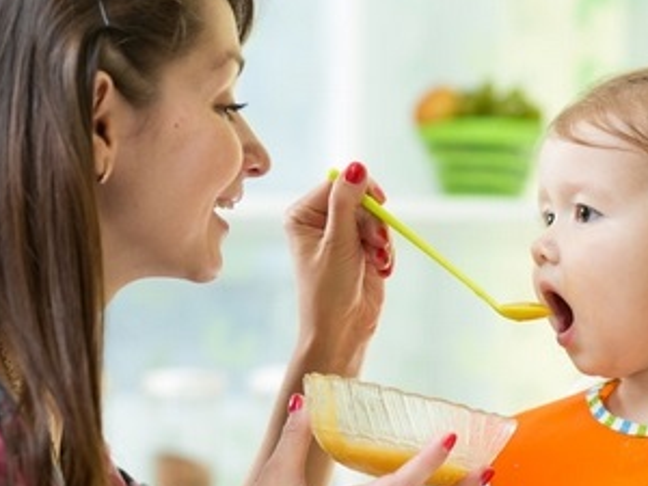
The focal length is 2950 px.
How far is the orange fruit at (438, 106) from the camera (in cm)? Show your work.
Endpoints: (413, 110), (462, 97)
Real size ~ 4.8 cm
Size in the image = sqrt((462 - 413)**2 + (110 - 97)**2) = 51 px
Distance from the camera = focal length * real size / size in the image = 2950 * 4.8 / 51 = 277.6 cm
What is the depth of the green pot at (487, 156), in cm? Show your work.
Endpoints: (418, 133), (540, 137)
Real size ~ 11.5 cm
Size in the image = sqrt((540 - 418)**2 + (137 - 133)**2) = 122 px
Distance from the camera = focal length * real size / size in the image = 2950 * 11.5 / 122 = 278.1 cm
